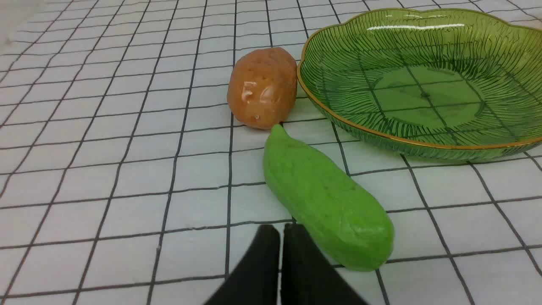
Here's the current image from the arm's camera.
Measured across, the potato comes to 0.061 metres.
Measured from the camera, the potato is 0.322 metres away.
